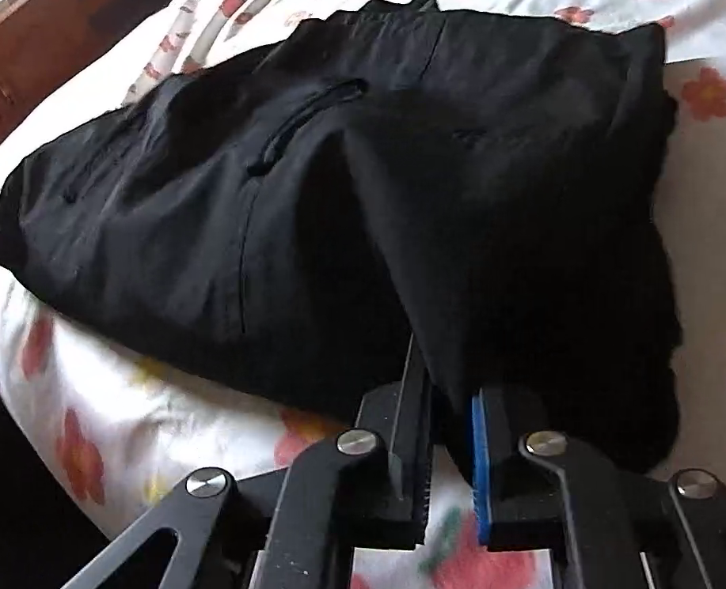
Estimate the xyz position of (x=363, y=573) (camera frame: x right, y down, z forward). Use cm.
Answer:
(-0.4, 9.2, 14.3)

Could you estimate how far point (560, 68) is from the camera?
0.733 ft

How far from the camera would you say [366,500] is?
0.243ft

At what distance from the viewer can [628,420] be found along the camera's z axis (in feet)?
0.418

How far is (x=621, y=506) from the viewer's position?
0.060 m

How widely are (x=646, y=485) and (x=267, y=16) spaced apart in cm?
64.1

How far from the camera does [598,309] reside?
0.134 meters

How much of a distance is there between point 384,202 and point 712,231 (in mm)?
143

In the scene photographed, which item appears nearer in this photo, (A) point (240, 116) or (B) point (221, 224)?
(B) point (221, 224)

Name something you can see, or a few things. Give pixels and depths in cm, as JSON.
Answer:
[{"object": "desk", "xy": [66, 13], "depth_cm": 104.3}]

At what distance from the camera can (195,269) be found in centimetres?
18.7

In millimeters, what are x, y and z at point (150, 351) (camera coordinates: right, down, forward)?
(-101, 29, 213)

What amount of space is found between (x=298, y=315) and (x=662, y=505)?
11.8 cm

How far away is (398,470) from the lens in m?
0.079

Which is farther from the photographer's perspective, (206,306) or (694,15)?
(694,15)

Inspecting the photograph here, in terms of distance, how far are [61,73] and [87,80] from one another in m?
0.651

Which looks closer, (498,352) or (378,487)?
(378,487)

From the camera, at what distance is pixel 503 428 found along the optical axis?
8.4 cm
